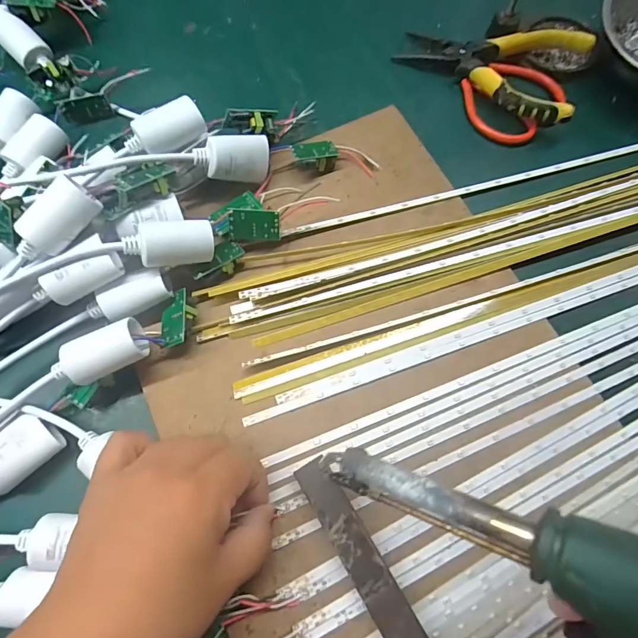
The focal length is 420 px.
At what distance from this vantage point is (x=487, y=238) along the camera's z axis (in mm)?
305

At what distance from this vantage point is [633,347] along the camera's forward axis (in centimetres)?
28.4

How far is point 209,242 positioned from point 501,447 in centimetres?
22.4

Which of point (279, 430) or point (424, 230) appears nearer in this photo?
point (279, 430)

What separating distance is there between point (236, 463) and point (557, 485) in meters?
0.192

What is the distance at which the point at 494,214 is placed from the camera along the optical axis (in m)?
0.316

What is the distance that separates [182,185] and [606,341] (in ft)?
1.024

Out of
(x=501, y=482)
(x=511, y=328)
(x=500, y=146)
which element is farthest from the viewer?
(x=500, y=146)

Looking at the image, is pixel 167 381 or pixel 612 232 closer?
pixel 167 381

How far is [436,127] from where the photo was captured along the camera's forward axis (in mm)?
348

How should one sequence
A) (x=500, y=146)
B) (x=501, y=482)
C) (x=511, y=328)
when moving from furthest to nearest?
(x=500, y=146) > (x=511, y=328) > (x=501, y=482)

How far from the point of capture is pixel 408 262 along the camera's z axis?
0.298m

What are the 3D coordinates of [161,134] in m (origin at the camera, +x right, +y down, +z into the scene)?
(-0.102, -0.120, 0.276)

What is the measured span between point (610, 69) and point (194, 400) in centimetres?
42.7

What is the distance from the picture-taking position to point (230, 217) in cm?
29.1

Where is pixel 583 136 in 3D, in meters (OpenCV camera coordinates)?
(0.213, -0.147, 0.343)

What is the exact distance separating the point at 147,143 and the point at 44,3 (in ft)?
0.627

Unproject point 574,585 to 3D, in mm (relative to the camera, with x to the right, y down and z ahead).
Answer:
(85, 89, 142)

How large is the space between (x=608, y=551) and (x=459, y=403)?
134 mm

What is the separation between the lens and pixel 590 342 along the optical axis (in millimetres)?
285

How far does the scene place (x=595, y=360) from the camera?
282 millimetres

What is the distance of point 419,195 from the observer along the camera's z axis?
1.063 ft
